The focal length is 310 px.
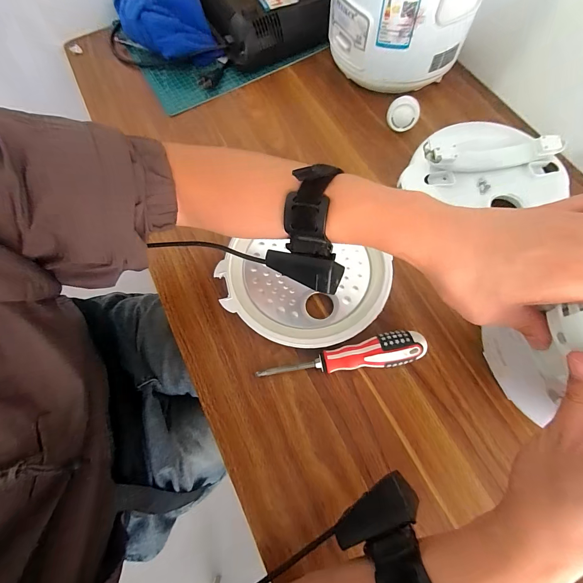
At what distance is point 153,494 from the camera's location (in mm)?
411

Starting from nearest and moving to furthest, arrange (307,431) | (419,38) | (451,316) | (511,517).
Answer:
(511,517) → (307,431) → (451,316) → (419,38)

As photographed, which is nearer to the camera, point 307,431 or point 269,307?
point 307,431

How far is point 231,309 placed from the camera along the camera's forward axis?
360 mm

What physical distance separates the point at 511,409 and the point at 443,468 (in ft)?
0.334

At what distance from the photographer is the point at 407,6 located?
371 mm

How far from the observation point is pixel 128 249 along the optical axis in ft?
0.833

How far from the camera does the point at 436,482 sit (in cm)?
30.6

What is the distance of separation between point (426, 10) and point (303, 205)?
341 mm

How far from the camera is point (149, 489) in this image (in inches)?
16.06

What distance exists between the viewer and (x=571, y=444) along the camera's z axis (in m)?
0.183

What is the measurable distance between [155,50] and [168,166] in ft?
1.411

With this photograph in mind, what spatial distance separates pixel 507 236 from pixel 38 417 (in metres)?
0.363

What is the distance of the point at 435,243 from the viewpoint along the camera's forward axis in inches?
8.52

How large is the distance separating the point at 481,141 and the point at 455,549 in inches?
17.84

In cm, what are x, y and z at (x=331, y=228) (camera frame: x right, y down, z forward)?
(3.2, -5.0, 24.5)

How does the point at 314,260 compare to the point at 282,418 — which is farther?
the point at 282,418

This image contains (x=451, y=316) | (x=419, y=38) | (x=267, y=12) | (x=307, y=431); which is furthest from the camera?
(x=267, y=12)

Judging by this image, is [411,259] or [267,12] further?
[267,12]

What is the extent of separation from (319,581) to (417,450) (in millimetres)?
148

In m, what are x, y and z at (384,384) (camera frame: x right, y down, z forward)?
(0.103, 0.103, 0.340)

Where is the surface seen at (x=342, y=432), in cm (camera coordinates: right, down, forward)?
(5.5, 15.0, 32.7)

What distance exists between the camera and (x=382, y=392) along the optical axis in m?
0.338
